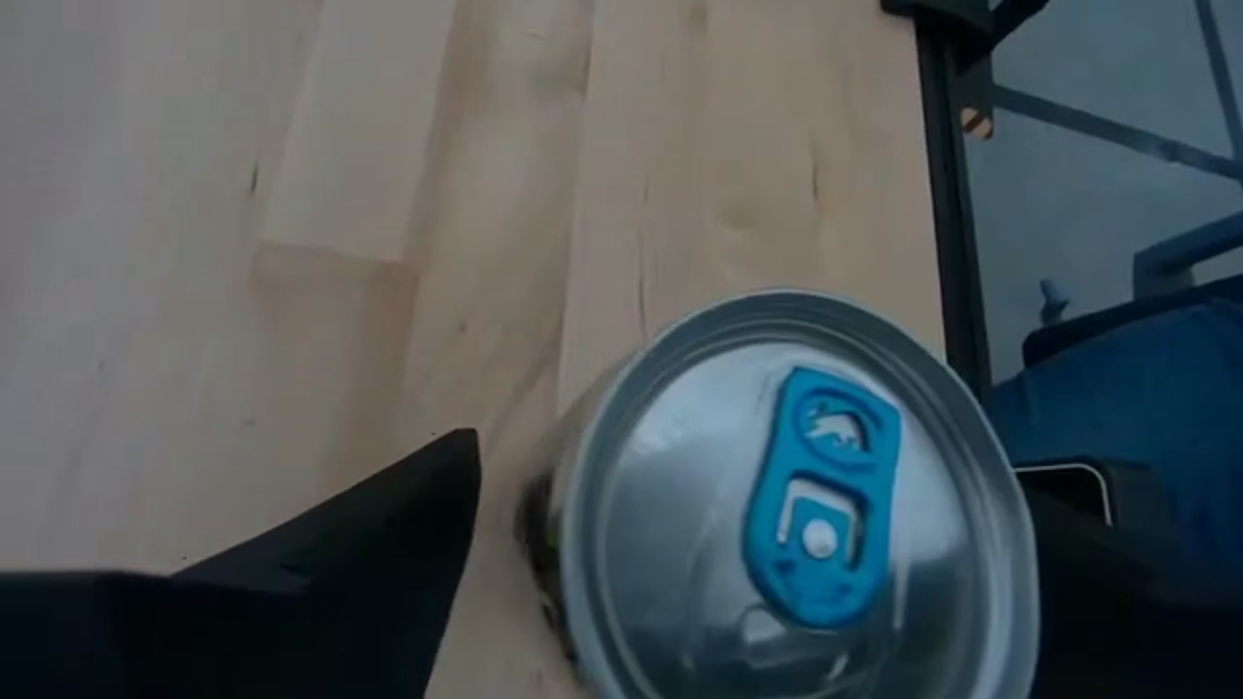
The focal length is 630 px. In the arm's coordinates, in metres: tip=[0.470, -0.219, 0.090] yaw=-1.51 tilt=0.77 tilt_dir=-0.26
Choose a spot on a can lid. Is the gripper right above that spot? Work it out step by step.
Can lid: pixel (801, 552)
Spot straight below the gripper: (683, 465)
Error right in the image ≈ -0.005 m (measured in the arm's xy plane; from this camera angle, the point appears right of the landing spot)
Error up in the image ≈ -0.017 m
Image right, in the arm's axes = (cos(yaw), sin(yaw)) = (cos(-1.51), sin(-1.51)) = (0.061, -0.998)
Image up, in the arm's axes = (-sin(yaw), cos(yaw)) = (0.998, 0.061)
Move = error right × image right + error up × image up = -0.005 × (0.061, -0.998) + (-0.017) × (0.998, 0.061) = (-0.017, 0.004) m
Goal = tip + move = (0.470, -0.219) + (-0.017, 0.004) = (0.453, -0.215) m
Distance to move = √((-0.017)² + 0.004²) = 0.017 m
Lined up (within 0.02 m)? 0.017 < 0.02, so yes
